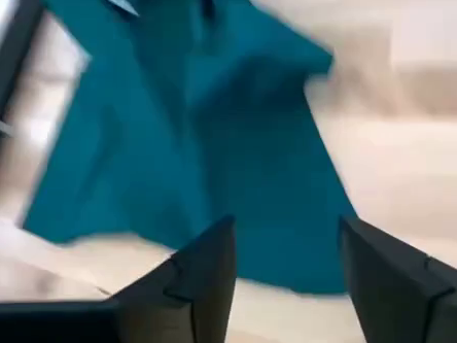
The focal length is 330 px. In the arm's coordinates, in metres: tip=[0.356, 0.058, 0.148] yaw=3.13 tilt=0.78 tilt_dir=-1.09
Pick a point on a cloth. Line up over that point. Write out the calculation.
Cloth: at (190, 125)
Going straight down, the gripper lands at: (363, 257)
Gap right in the picture ≈ -0.158 m
Gap up in the picture ≈ 0.134 m
Picture right, in the arm's axes = (cos(yaw), sin(yaw)) = (cos(3.13), sin(3.13)) = (-1.000, 0.012)
Picture up, in the arm's axes = (-sin(yaw), cos(yaw)) = (-0.012, -1.000)
Move = gap right × picture right + gap up × picture up = -0.158 × (-1.000, 0.012) + 0.134 × (-0.012, -1.000) = (0.156, -0.136) m
Target = tip + move = (0.356, 0.058) + (0.156, -0.136) = (0.512, -0.078) m
Length of the move = √(0.156² + (-0.136)²) = 0.207 m
Lined up already (within 0.02 m)? 0.207 ≥ 0.02, so no
